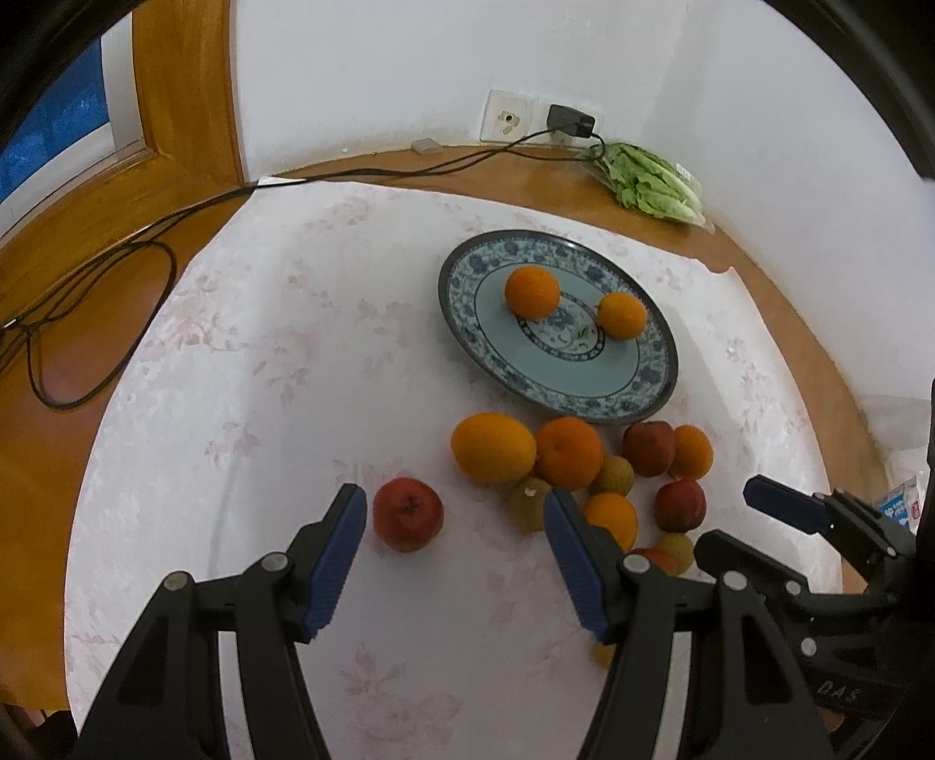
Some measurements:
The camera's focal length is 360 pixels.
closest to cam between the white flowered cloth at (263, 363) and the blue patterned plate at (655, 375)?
the white flowered cloth

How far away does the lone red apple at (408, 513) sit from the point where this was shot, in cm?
13.1 centimeters

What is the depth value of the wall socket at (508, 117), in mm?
405 millimeters

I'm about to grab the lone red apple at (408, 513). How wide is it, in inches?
1.1 inches

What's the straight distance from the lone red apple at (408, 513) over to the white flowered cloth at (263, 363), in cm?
12.3 centimeters

